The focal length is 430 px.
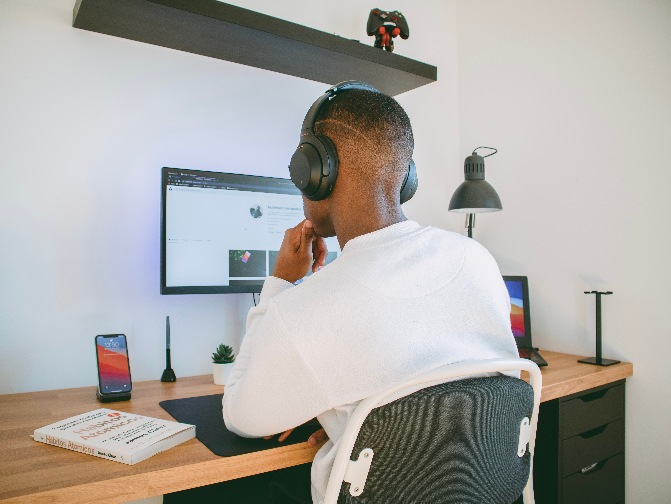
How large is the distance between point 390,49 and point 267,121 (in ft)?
1.82

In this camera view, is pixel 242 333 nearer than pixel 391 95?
Yes

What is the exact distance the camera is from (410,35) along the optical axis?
2029 millimetres

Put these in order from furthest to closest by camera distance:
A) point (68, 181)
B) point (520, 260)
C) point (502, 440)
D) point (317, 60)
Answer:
point (520, 260)
point (317, 60)
point (68, 181)
point (502, 440)

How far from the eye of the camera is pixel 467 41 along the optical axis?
6.95ft

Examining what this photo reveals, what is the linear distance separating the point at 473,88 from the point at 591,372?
1.36m

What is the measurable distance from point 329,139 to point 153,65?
0.88 metres

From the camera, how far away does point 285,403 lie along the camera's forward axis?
683 mm

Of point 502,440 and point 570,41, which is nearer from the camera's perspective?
point 502,440

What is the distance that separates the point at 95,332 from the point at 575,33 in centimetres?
201

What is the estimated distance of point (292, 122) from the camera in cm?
170

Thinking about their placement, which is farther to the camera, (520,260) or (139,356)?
(520,260)

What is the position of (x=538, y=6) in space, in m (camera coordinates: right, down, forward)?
(0.84, -1.01, 1.81)

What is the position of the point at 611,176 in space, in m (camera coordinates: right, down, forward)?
(0.98, -0.27, 1.57)

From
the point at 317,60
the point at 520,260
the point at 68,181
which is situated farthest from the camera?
the point at 520,260

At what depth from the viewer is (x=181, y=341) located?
1440mm

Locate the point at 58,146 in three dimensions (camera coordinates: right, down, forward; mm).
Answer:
(-817, -310, 1254)

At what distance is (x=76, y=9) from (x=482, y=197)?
146 centimetres

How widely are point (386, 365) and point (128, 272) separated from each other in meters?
1.02

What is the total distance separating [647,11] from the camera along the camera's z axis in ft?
4.92

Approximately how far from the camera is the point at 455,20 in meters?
2.19

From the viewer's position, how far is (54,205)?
1.25 m

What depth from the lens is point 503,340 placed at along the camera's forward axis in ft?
2.62
